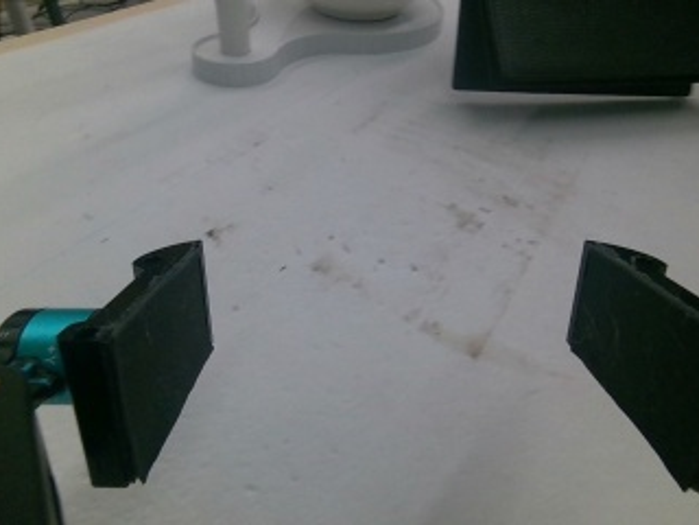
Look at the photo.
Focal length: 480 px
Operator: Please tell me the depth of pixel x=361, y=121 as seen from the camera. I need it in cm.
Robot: The camera is 28.8cm from pixel x=361, y=121.
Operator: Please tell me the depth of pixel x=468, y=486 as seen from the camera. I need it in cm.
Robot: About 13.8cm from the camera.
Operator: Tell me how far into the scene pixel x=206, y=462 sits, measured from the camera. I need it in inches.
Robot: Pixel x=206, y=462 sits about 5.4in away.
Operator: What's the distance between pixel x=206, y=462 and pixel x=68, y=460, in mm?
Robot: Straight line: 38mm.
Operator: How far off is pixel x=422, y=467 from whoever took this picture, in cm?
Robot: Pixel x=422, y=467 sits about 14.2cm away.
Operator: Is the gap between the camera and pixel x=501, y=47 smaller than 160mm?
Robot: no
